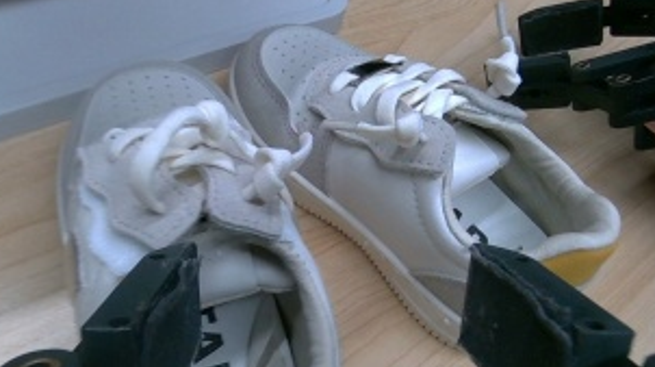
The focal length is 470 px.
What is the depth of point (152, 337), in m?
0.071
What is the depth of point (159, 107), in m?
0.160
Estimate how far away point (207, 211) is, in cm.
11.2
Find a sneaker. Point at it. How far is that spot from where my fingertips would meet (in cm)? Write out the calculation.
Where the fingertips would meet: pixel (328, 281), depth ≈ 11.4 cm
Sneaker: pixel (430, 176), depth ≈ 14.2 cm
Ahead = object depth - fingertip depth = 14.2 - 11.4 = 2.8 cm
Right of the fingertips ≈ 3.3 cm
Down from the fingertips ≈ -3.0 cm
Total distance = sqrt(ahead^2 + right^2 + down^2) = sqrt(2.8^2 + 3.3^2 + (-3.0)^2) = 5.3 cm
